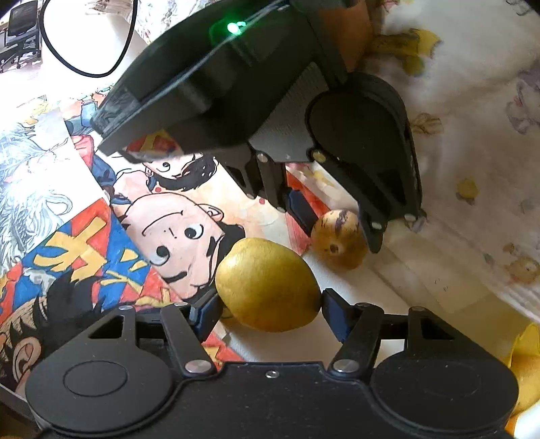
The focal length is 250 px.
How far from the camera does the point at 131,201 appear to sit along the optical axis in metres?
0.18

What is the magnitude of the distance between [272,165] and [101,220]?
13.1cm

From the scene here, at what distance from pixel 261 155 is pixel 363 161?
0.210 ft

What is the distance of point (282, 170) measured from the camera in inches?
6.65

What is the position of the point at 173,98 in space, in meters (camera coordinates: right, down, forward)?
(-0.018, -0.025, 0.039)

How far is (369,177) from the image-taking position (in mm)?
129

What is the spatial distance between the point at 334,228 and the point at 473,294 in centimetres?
14.9

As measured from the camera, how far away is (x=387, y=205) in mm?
138

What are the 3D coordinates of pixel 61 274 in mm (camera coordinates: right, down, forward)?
(-146, 28, 127)

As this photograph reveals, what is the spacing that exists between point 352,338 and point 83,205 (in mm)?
200

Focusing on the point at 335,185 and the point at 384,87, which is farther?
the point at 335,185

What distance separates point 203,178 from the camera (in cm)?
22.9

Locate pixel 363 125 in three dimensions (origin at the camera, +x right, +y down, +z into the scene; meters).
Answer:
(0.038, -0.045, 0.093)

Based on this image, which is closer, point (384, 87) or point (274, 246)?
point (384, 87)

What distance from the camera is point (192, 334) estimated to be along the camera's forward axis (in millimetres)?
72

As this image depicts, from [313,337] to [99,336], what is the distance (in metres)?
0.15

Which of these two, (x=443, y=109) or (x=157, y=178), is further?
(x=157, y=178)

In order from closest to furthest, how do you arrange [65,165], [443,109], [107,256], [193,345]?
1. [193,345]
2. [443,109]
3. [107,256]
4. [65,165]

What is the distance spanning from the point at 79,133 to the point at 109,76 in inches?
6.22

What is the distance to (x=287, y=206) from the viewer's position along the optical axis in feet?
0.65

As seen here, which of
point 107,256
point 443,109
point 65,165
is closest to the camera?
point 443,109

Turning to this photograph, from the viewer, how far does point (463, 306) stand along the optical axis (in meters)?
0.18

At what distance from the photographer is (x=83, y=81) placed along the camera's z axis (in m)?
0.25
